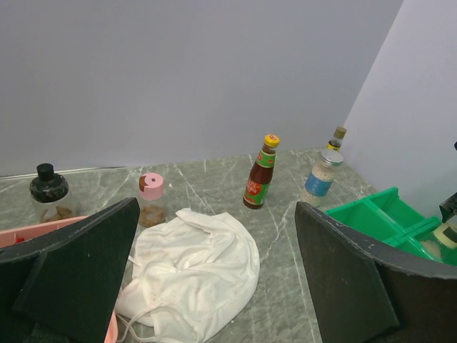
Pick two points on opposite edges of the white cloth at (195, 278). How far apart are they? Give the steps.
Actual size ≈ 22.6 cm
Edge pixels: (132, 271), (255, 285)
Size in pixels = sqrt((255 - 132)^2 + (285 - 271)^2) = 124 px
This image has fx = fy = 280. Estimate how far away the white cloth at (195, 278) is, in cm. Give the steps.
Depth = focal length * actual size / size in pixels = 280 * 22.6 / 124 = 51.0 cm
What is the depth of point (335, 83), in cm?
83.9
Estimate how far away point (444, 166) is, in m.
0.705
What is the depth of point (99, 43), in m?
0.544
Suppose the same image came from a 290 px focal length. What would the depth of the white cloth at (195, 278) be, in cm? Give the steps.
Depth = focal length * actual size / size in pixels = 290 * 22.6 / 124 = 52.9 cm
